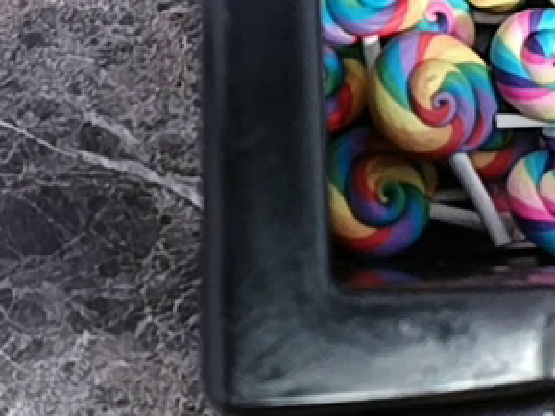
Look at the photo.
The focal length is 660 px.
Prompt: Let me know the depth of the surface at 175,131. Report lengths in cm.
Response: 18.5 cm

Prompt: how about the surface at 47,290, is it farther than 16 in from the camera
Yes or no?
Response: no

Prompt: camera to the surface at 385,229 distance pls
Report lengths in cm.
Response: 12.5 cm

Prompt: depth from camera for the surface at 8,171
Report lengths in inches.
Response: 7.3 in

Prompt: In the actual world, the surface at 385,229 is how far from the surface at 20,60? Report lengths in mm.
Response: 126 mm

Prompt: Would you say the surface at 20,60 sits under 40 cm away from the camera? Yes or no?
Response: yes

